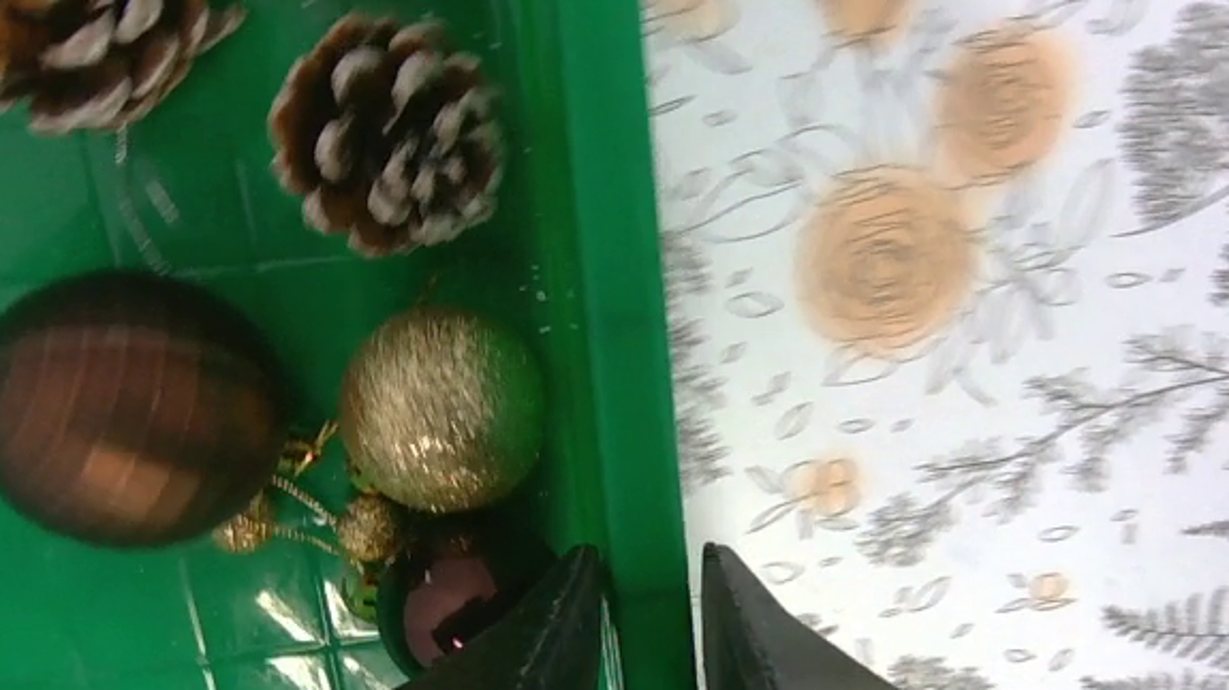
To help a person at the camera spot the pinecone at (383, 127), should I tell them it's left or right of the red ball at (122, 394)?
Right
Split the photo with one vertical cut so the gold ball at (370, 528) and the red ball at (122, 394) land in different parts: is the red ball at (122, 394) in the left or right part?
Left
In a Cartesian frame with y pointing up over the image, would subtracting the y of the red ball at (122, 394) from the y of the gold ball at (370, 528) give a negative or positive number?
Negative
